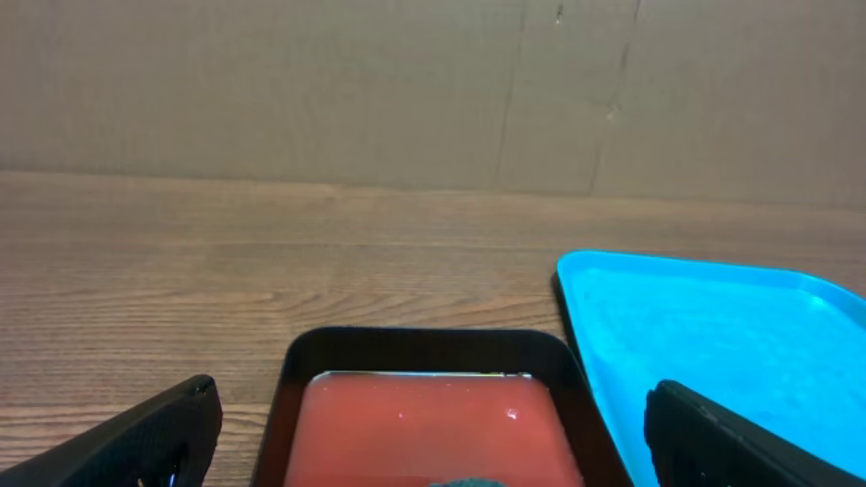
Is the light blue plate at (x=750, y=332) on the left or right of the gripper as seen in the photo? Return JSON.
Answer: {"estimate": "right"}
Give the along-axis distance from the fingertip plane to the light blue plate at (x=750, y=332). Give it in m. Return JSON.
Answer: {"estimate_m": 0.249}
